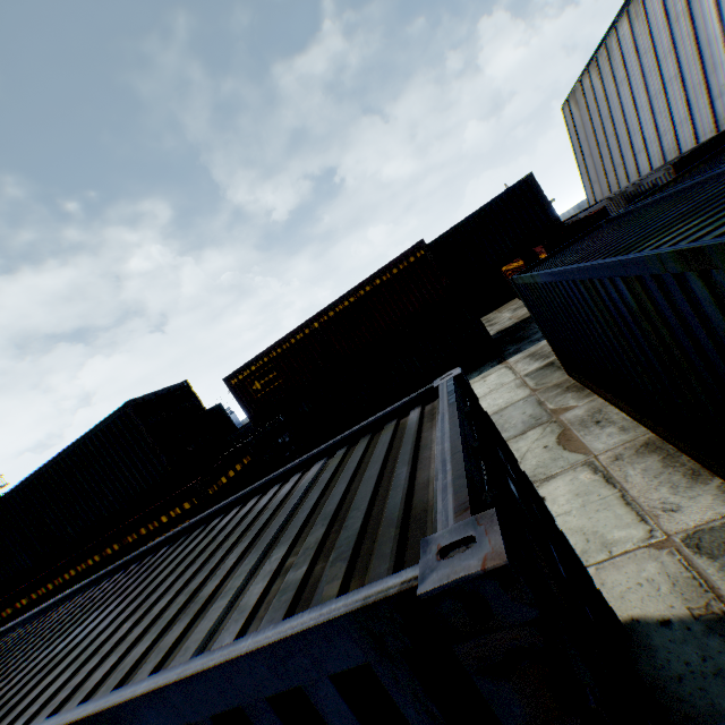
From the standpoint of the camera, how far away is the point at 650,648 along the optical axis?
3.26 m

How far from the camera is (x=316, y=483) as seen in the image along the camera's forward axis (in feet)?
10.6

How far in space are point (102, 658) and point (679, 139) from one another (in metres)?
29.8

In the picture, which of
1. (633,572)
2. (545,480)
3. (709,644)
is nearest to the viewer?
(709,644)

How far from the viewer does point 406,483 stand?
209cm

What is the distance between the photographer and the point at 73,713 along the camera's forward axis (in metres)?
1.66

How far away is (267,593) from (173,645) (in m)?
0.62

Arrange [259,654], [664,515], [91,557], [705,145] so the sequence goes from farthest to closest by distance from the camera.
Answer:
[705,145] > [91,557] > [664,515] > [259,654]

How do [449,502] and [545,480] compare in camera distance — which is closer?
[449,502]

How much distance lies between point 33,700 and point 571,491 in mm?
6345

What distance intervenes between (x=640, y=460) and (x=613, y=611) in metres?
2.65

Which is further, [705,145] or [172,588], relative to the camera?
[705,145]

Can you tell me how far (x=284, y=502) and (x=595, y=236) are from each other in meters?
8.21

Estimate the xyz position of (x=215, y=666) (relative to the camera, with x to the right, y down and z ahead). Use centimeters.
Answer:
(-55, 113, 135)

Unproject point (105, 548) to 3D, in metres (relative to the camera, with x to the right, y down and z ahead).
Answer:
(-7.49, 5.44, 10.59)

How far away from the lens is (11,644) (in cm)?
464

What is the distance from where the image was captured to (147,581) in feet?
11.4

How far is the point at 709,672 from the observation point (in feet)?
9.50

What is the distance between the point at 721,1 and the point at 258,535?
1035 inches

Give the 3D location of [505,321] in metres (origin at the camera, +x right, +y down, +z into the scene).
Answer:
(8.70, -2.51, 22.02)

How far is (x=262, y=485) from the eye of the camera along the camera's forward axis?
4.05 m

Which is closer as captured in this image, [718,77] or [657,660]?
[657,660]

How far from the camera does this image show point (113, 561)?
34.8 feet
